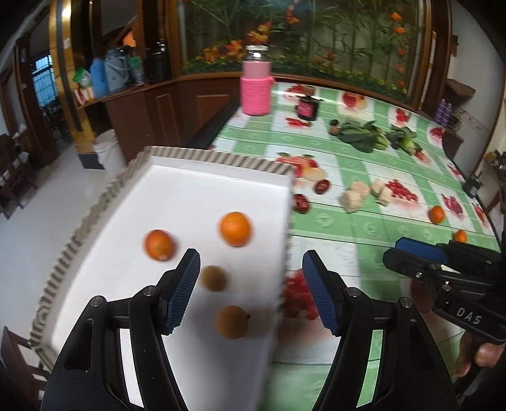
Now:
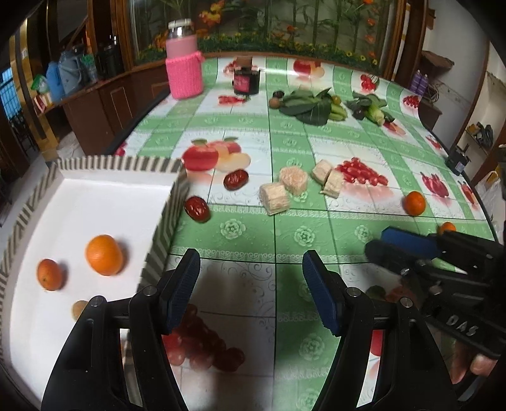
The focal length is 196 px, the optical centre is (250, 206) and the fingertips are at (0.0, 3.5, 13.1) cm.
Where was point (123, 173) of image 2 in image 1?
[231, 168]
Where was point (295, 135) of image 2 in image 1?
[353, 159]
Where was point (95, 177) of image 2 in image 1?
[196, 167]
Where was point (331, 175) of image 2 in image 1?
[385, 189]
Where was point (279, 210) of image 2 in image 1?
[353, 209]
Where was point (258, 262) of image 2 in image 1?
[344, 242]
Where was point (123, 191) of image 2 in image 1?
[230, 183]
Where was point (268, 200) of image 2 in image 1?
[350, 201]
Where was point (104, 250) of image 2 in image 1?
[240, 225]
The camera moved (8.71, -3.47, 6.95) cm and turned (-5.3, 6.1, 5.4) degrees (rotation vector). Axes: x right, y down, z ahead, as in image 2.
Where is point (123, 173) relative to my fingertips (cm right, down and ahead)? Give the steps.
Same point in image 1: (231, 168)
Lens distortion: too large to triangulate
Depth ≈ 19.0 cm
Right of the camera ≈ -14.8 cm
Down from the camera ≈ -3.9 cm
Offset = (right, down, depth) - fingertips = (-14.8, -3.9, 19.0) - (0.0, 3.5, 13.1) = (-14.8, -7.4, 5.9) cm
Would closing now pinch that exact spot? no
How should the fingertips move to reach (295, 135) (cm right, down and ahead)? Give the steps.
Same point in image 1: (353, 159)
Lens distortion: too large to triangulate
Depth ≈ 28.1 cm
Right of the camera ≈ 6.9 cm
Down from the camera ≈ -10.9 cm
Offset = (right, down, depth) - fingertips = (6.9, -10.9, 28.1) - (0.0, 3.5, 13.1) = (6.9, -14.4, 15.0) cm
Would closing now pinch that exact spot? no
